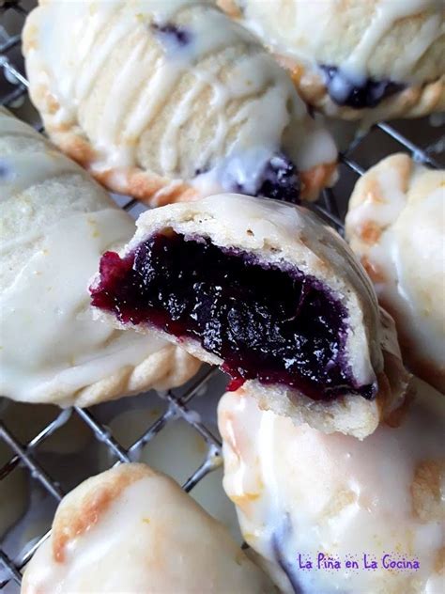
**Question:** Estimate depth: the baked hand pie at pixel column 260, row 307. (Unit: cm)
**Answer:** 24.1 cm.

